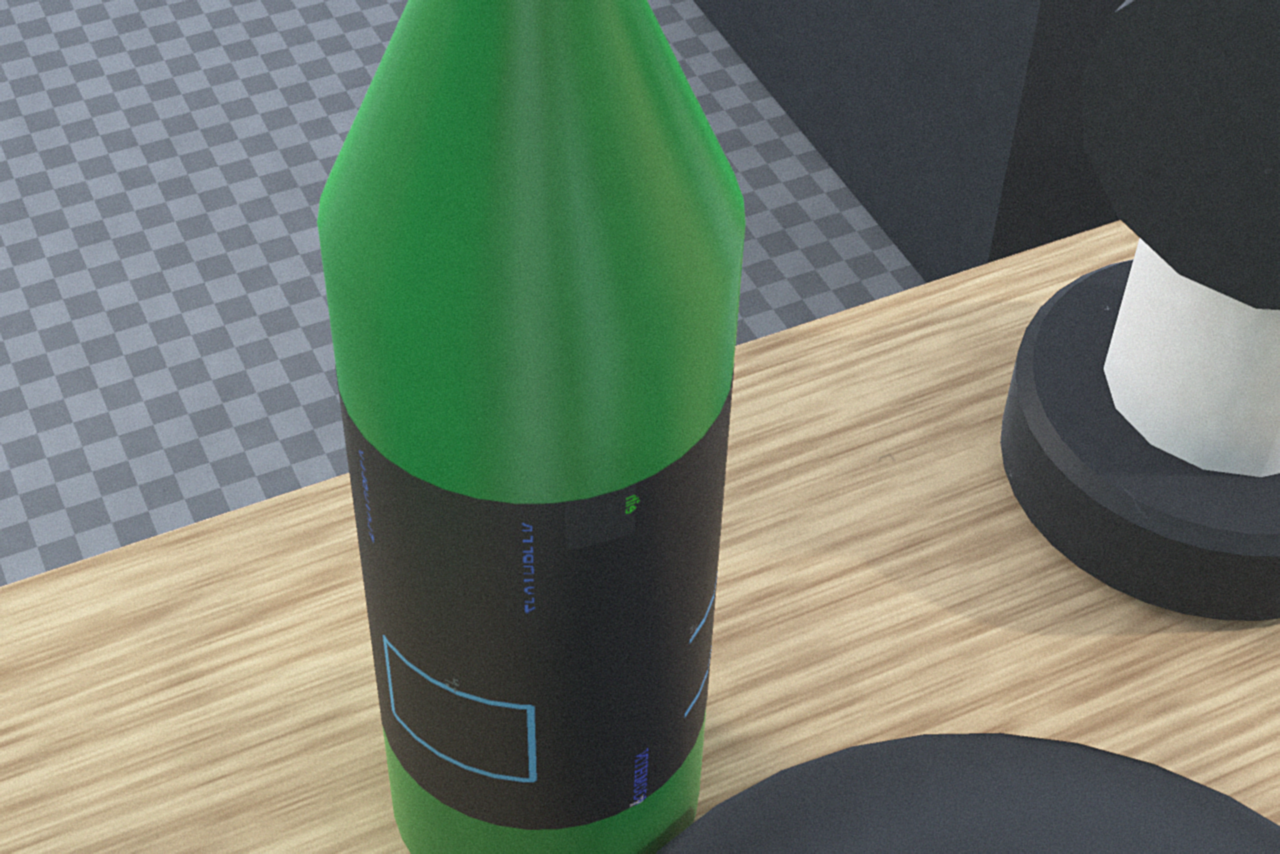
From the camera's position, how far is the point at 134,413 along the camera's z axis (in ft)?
4.71

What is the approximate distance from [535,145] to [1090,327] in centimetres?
28.0

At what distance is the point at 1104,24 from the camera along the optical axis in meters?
1.32

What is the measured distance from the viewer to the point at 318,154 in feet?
5.37

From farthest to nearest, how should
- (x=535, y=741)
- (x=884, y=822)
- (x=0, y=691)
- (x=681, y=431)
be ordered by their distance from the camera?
(x=0, y=691) → (x=884, y=822) → (x=535, y=741) → (x=681, y=431)

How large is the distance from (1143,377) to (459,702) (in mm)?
213

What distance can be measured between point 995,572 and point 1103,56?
0.16 meters

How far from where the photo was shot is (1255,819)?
0.46 m

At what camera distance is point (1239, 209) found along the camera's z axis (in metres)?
0.44

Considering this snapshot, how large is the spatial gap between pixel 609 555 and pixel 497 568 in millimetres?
21

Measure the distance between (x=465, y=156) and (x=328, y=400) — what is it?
115.1 centimetres

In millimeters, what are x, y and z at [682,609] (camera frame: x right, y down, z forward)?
(9, 37, 401)

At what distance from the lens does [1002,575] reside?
538 mm

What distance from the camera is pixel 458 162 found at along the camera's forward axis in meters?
0.32

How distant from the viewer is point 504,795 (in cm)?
42.6

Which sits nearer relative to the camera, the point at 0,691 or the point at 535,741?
the point at 535,741

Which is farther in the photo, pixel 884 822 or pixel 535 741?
pixel 884 822

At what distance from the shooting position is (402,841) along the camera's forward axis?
0.48 meters

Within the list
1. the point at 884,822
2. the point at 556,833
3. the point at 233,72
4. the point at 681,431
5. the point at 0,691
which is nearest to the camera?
the point at 681,431

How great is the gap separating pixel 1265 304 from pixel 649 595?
0.555 ft

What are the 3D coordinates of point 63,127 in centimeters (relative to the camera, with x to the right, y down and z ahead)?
(-47.9, -24.9, 165.3)

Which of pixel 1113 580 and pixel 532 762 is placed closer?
pixel 532 762

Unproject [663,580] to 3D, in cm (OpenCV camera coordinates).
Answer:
(0.5, 3.0, 38.6)
